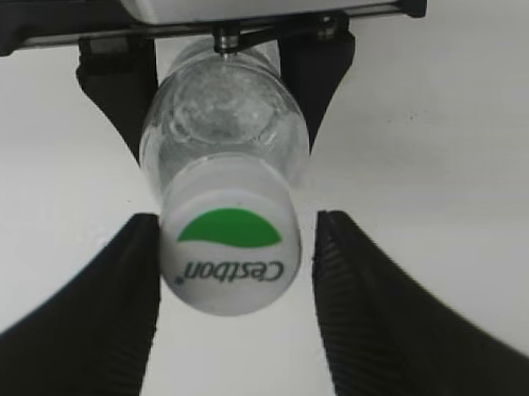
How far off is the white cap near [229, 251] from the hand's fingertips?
That's about 0.011 m.
